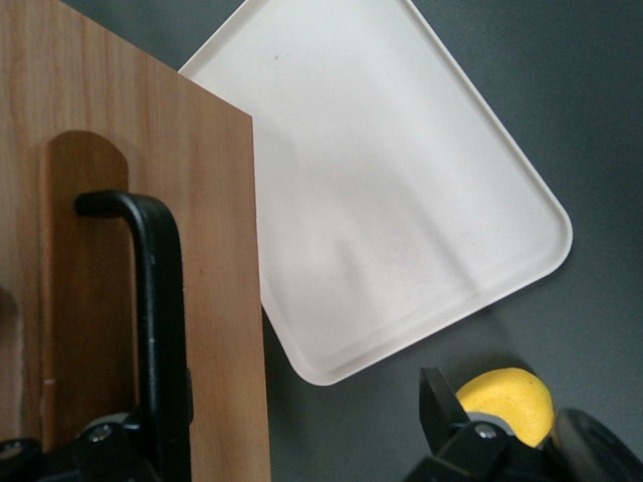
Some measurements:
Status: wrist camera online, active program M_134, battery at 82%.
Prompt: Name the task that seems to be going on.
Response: possibly opening or closing a wooden door

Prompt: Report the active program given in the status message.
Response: M_134

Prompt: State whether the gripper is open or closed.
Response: The gripper is open, with its two fingers spread wide apart.

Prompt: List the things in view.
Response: wooden panel, black handle, white tray, yellow object, gripper fingers, dark grey surface

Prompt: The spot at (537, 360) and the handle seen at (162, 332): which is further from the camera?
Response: Looks like the spot at (537, 360).

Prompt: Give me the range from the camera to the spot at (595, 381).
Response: It's roughly 27.8 centimetres from the lens.

